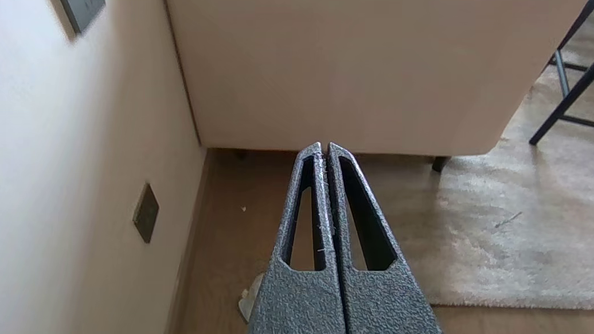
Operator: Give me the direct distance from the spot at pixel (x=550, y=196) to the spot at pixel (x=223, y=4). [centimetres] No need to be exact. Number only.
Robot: 112
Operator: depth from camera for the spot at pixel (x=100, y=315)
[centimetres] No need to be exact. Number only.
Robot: 52
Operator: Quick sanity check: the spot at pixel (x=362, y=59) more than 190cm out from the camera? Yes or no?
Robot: no
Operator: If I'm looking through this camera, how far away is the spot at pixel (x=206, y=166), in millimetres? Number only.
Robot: 1140
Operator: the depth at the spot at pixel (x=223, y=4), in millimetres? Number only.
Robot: 750
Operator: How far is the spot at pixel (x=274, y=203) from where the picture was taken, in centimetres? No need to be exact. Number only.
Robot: 114
